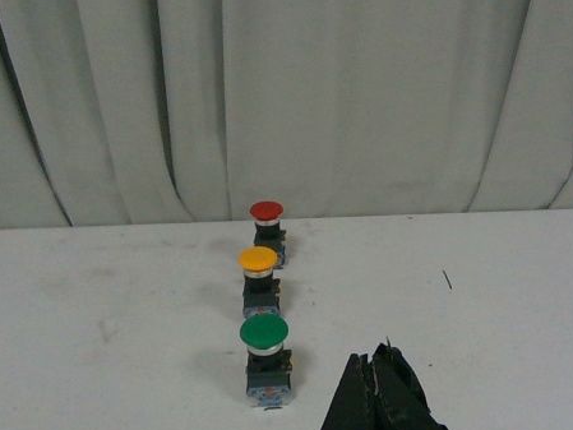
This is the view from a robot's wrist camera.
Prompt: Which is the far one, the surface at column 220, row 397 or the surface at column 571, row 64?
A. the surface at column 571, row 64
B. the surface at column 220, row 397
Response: A

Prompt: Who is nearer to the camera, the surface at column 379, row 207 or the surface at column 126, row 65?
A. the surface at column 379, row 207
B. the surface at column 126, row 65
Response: B

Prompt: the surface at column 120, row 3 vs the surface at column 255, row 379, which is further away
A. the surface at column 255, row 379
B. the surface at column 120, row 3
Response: B

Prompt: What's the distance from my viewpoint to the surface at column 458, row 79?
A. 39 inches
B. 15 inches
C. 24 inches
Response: C

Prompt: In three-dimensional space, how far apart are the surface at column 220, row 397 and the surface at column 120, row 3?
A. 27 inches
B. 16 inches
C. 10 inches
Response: B

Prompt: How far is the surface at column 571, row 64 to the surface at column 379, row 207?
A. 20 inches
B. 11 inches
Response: B

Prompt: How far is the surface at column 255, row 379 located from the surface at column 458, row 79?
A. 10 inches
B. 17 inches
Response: B

